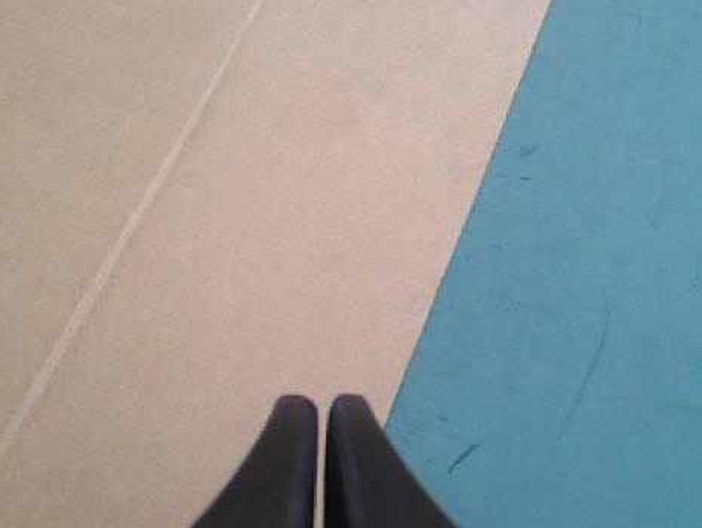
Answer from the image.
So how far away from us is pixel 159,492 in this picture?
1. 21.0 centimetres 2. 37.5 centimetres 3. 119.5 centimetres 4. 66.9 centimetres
1.
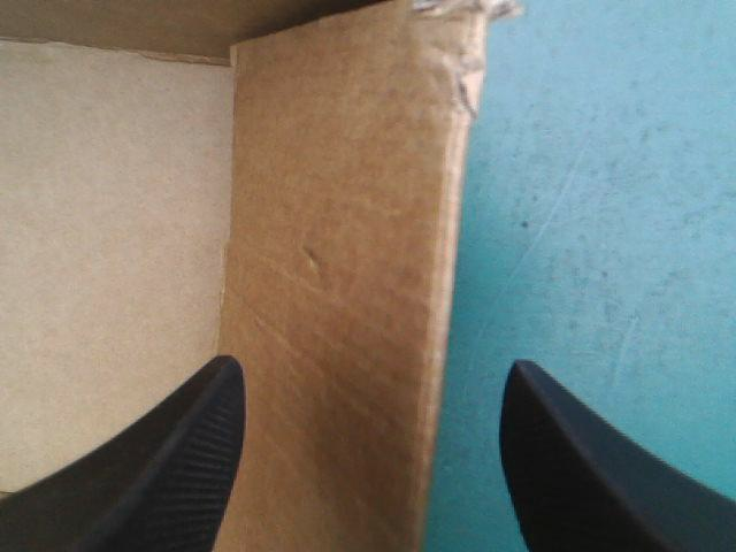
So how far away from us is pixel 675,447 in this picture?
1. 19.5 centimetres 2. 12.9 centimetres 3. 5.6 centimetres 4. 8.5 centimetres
1.
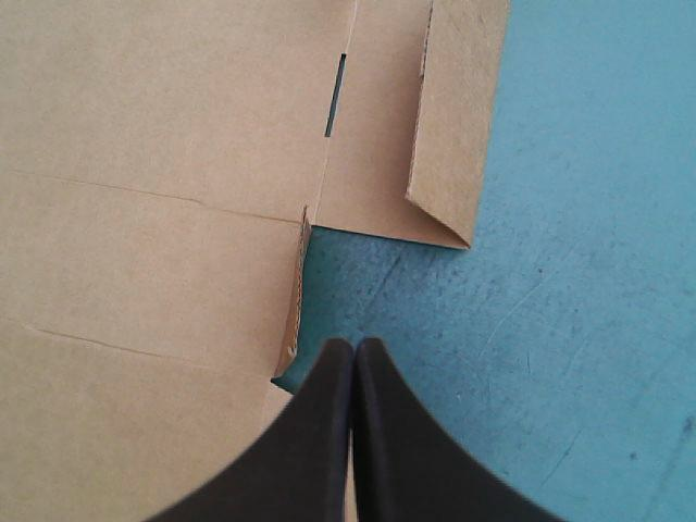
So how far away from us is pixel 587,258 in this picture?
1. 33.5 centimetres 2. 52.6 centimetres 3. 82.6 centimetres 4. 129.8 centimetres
1.
